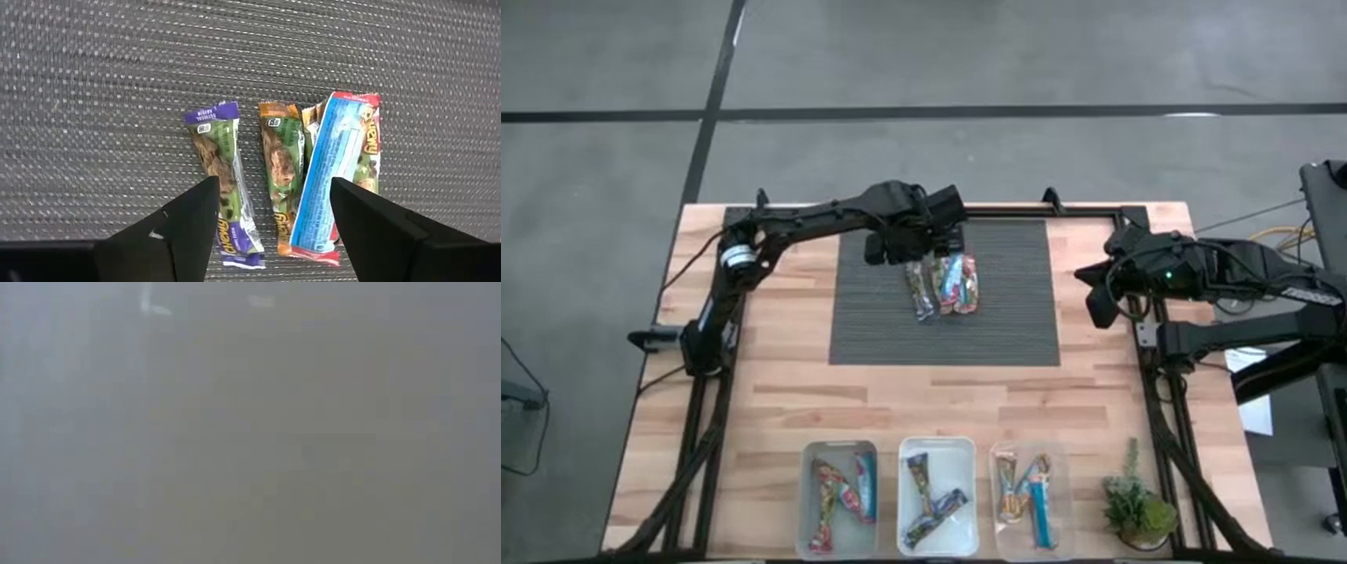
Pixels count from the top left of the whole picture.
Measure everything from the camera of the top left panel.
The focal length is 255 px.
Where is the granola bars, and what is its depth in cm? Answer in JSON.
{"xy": [294, 183], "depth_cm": 19.7}
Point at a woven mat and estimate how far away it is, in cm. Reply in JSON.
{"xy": [94, 102], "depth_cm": 18.7}
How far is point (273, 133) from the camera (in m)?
0.19
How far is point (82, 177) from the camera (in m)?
0.19
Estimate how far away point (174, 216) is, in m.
0.07
